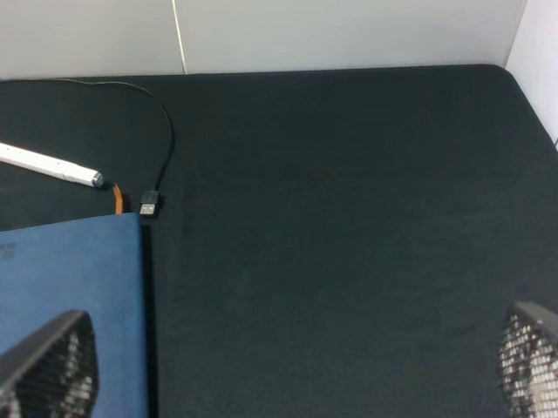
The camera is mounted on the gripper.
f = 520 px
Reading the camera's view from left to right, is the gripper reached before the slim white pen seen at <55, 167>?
no

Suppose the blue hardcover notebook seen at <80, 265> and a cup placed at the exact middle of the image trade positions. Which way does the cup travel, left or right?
left

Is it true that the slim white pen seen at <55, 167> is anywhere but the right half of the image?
yes

